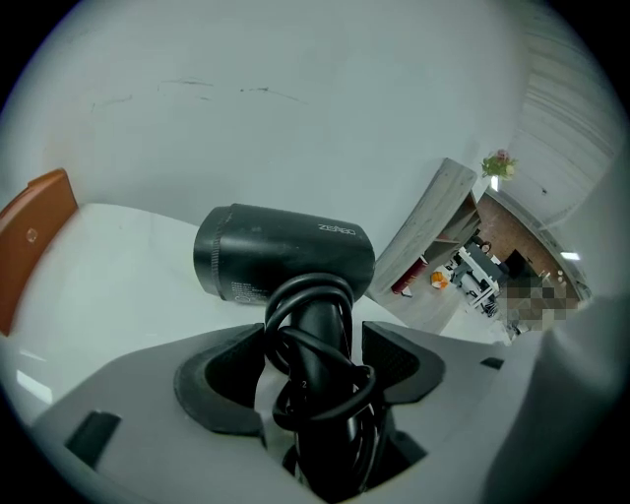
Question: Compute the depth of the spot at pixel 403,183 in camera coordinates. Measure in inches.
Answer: 15.4 inches

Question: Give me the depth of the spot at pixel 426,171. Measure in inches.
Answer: 15.3 inches

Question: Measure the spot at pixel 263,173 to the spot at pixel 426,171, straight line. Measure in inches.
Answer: 19.7 inches

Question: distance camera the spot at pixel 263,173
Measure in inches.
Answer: 9.6 inches

